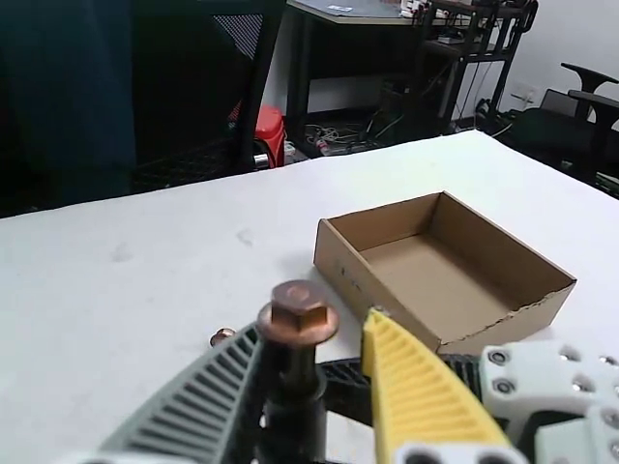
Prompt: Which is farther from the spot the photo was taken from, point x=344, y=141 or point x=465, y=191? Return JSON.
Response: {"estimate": "point x=344, y=141"}

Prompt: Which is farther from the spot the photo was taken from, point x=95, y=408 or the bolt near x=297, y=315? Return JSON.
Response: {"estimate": "point x=95, y=408"}

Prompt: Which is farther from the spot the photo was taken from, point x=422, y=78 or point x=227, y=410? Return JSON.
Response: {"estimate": "point x=422, y=78"}

